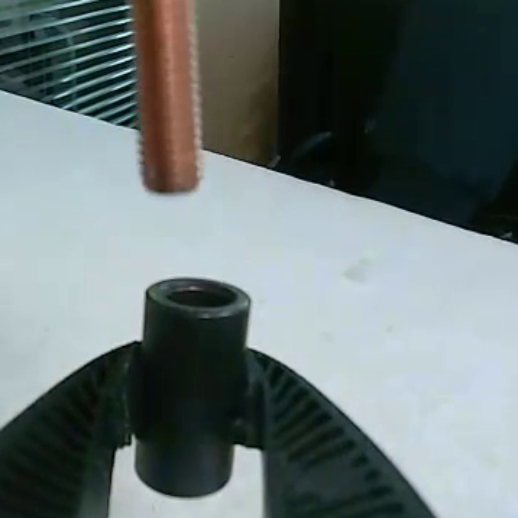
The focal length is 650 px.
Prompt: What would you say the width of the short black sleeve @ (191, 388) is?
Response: 0.023 meters

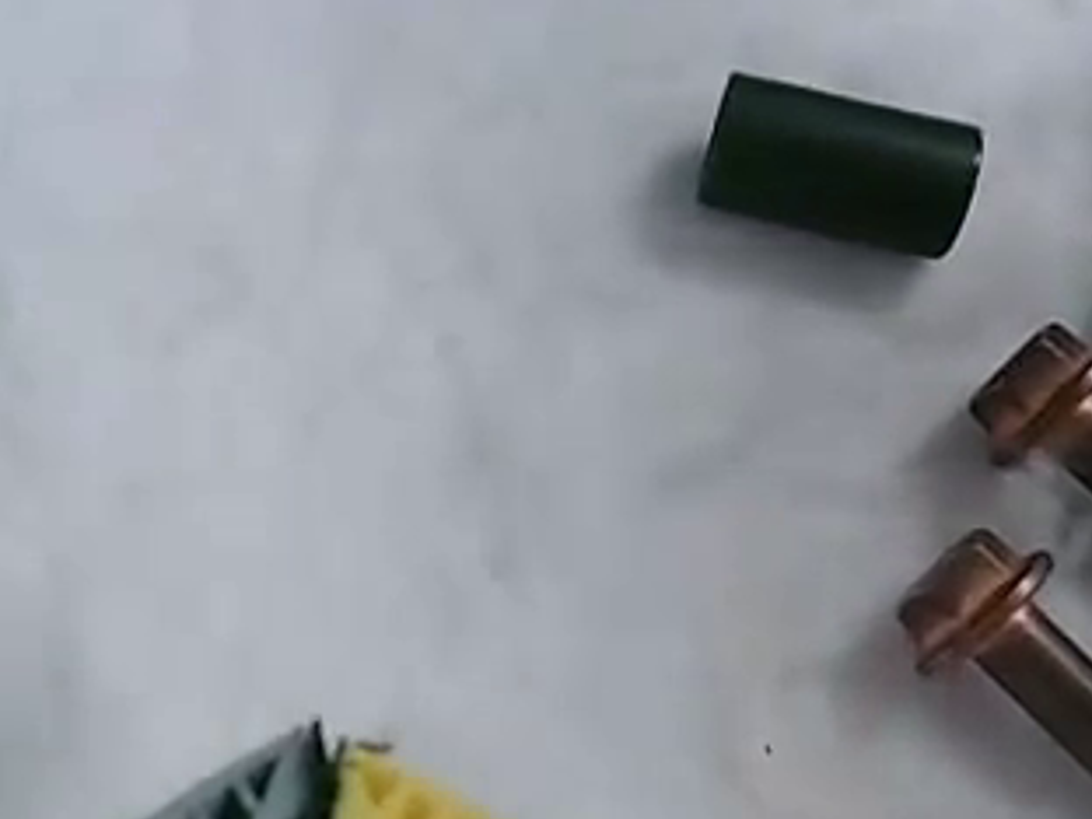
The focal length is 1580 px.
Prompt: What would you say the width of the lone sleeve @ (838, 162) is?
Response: 0.016 meters

